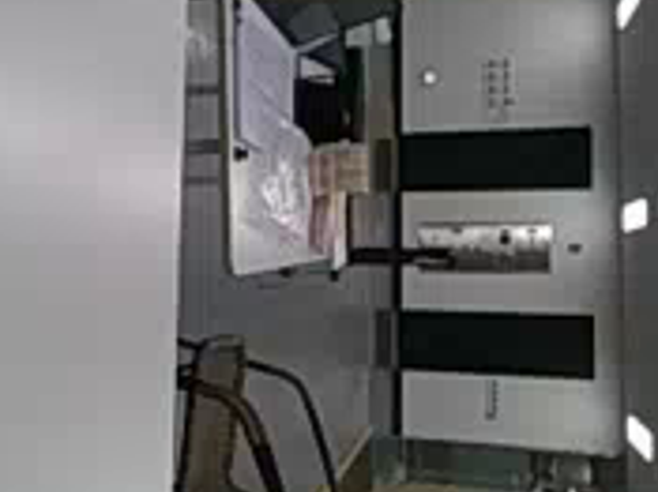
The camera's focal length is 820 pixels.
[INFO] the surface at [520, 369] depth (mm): 9900
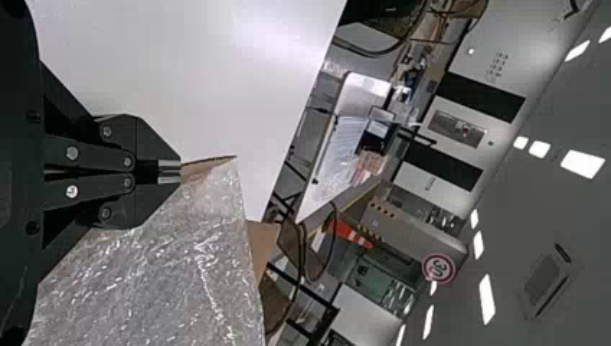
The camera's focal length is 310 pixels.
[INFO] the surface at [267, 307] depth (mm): 1670
